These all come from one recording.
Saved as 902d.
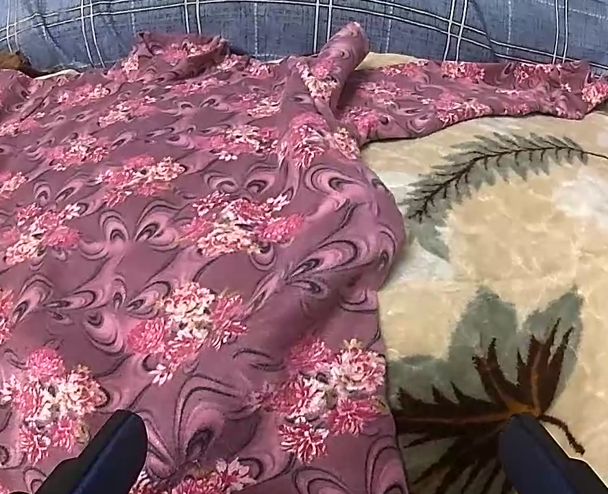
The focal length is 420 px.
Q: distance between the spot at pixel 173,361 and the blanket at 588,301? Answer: 21.5 centimeters
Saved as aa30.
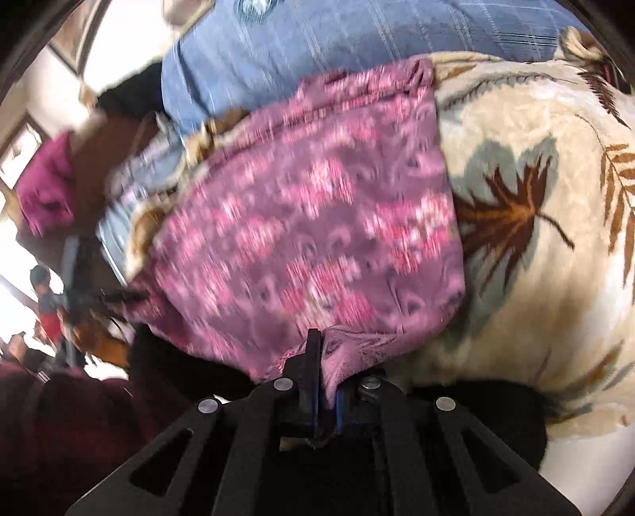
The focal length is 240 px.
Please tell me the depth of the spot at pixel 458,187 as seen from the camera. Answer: 13.2 centimeters
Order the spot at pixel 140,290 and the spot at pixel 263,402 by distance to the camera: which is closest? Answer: the spot at pixel 263,402
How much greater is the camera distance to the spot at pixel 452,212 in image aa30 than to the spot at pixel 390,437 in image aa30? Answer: 7.0 centimeters
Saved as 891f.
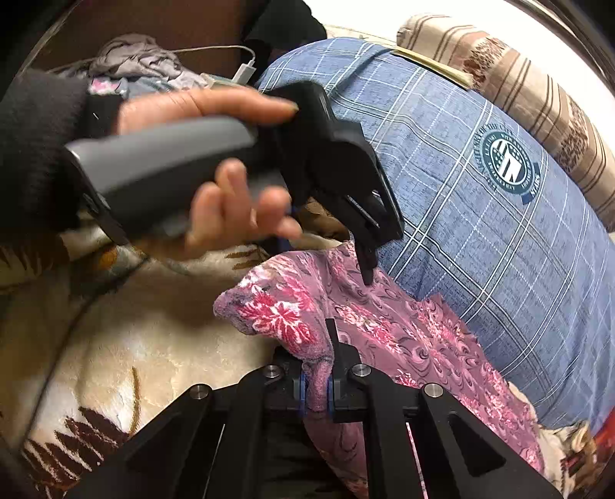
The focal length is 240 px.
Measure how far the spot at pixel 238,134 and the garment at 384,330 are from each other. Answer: 18.1 centimeters
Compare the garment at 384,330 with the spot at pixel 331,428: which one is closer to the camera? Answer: the spot at pixel 331,428
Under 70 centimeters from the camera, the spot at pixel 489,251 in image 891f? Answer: yes
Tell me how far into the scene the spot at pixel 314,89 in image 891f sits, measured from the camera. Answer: 9.2 centimeters
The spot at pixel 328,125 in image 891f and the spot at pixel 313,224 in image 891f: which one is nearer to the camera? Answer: the spot at pixel 328,125 in image 891f
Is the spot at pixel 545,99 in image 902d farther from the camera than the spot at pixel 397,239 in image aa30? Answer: yes
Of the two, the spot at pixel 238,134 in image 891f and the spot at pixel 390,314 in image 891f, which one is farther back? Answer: the spot at pixel 390,314 in image 891f
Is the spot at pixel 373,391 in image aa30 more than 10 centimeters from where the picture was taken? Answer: no
